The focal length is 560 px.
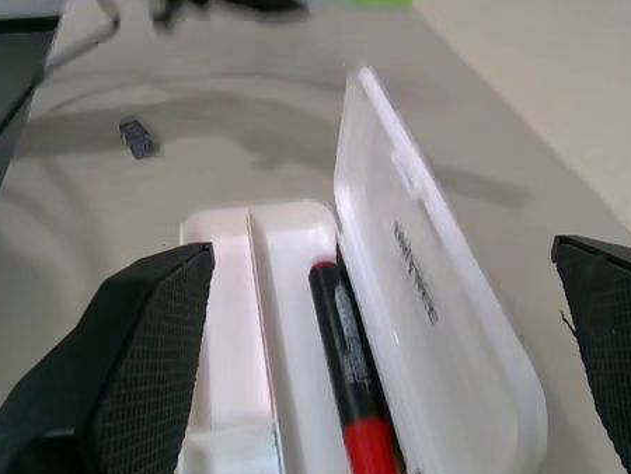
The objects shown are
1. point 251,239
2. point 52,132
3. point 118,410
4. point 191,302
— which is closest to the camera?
point 118,410

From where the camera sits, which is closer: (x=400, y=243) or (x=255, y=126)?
(x=400, y=243)

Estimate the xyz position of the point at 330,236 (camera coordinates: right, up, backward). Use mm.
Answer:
(9, 1, -313)

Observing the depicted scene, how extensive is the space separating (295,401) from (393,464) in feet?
0.17

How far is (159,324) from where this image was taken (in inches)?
2.95

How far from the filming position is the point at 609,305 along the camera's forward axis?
0.268 ft

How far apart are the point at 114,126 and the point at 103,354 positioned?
1.250 ft

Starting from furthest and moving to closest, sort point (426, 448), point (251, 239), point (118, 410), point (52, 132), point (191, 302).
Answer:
point (52, 132)
point (251, 239)
point (426, 448)
point (191, 302)
point (118, 410)

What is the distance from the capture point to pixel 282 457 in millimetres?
215

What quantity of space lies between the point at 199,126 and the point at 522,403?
1.119ft

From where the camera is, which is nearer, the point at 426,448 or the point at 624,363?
the point at 624,363

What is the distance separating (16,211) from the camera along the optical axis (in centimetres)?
33.5

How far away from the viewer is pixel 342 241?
291 mm

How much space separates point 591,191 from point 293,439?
258 millimetres

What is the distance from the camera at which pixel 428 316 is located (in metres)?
0.18

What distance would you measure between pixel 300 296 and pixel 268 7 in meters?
0.16

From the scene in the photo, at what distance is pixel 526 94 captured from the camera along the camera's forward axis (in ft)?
1.53

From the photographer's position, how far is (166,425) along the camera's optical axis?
3.02 inches

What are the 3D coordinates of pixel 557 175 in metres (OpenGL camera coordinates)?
(0.167, 0.042, -0.372)

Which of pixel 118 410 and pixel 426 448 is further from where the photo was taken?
pixel 426 448

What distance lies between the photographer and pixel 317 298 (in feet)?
0.89

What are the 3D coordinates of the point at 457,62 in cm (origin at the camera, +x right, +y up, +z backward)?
(13.6, 16.7, -51.6)

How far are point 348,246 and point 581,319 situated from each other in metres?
0.19
